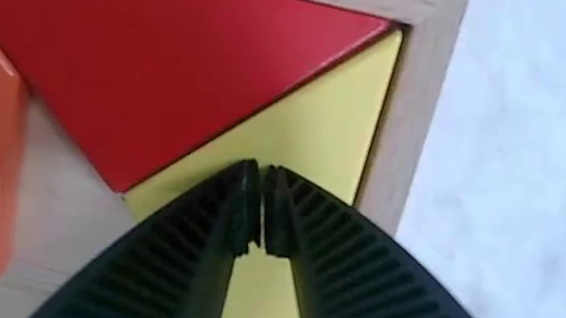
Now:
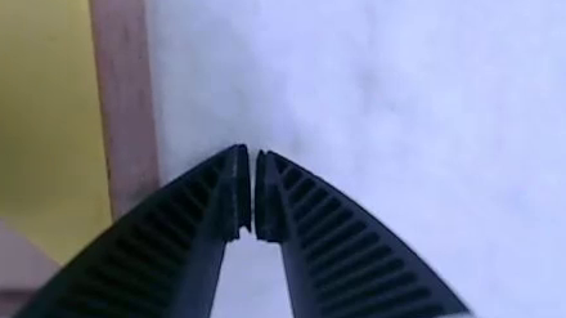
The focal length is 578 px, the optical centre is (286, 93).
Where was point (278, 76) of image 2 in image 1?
[482, 246]
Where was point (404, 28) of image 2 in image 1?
out of view
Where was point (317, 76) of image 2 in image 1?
[513, 252]
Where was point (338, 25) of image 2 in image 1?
[544, 216]
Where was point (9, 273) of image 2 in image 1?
out of view
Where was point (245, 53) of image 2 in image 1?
[462, 222]
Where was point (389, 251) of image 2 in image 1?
on the gripper
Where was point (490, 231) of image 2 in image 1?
out of view
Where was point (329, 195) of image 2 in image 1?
on the gripper
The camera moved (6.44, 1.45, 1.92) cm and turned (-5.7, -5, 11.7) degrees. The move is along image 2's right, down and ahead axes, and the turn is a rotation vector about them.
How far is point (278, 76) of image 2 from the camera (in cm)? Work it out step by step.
Match in image 1: (482, 246)
Lens distortion: small
Corrected for the turn = (482, 246) rotated by (5.7, 5, -11.7) degrees = (558, 142)
Shift in x = 558 - 278 = 280 px
Pixels from centre = 558 - 286 = 272 px
Depth = (focal length * move right - pixels from centre * move ahead) / shift = (578 * 6.44 - 272 * 1.92) / 280 = (3722.32 - 522.24) / 280 = 3200.08 / 280 = 11.4 cm
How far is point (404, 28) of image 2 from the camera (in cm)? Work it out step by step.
Match in image 1: out of view, so can't triangulate
Depth: about 11.1 cm
